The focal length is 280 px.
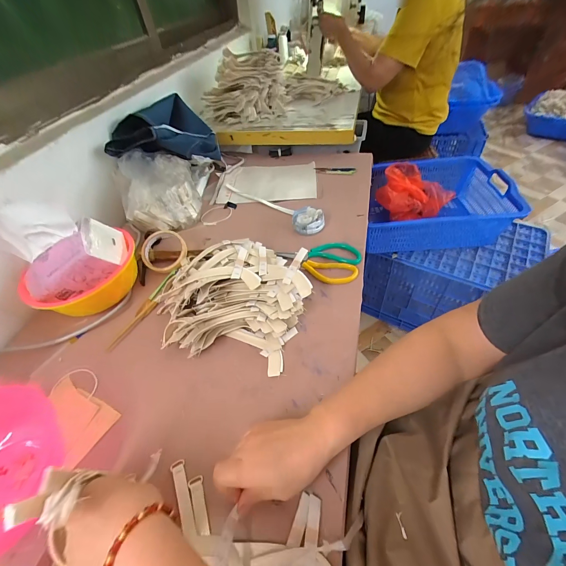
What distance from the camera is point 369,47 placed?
1206mm

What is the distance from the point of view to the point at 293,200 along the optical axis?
72.2 centimetres

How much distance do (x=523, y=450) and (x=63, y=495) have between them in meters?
0.384

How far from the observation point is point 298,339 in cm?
45.7

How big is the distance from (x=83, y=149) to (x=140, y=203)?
0.548ft

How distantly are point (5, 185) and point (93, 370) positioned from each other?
0.341 meters

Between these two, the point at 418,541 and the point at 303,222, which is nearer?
the point at 418,541

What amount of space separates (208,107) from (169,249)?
569 mm

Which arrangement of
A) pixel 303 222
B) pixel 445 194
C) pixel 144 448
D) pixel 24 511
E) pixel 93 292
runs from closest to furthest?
pixel 24 511, pixel 144 448, pixel 93 292, pixel 303 222, pixel 445 194

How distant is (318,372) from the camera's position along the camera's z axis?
41.7cm

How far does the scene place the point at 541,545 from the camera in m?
0.190

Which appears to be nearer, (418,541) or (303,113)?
(418,541)

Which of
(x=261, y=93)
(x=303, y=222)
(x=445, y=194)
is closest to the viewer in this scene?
(x=303, y=222)

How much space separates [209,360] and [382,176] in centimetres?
99.9

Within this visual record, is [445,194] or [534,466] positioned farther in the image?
[445,194]

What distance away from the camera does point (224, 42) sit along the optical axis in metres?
1.141

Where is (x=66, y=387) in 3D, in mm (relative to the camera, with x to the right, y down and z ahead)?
(-332, 159, 434)

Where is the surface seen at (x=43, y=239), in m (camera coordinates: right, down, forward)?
(-0.375, -0.068, 0.443)

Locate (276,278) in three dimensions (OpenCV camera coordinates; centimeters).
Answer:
(-1.0, -0.8, 46.4)

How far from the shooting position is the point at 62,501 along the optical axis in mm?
251

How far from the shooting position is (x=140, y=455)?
0.365 metres

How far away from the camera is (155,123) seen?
65.3cm

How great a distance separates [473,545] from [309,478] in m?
0.164
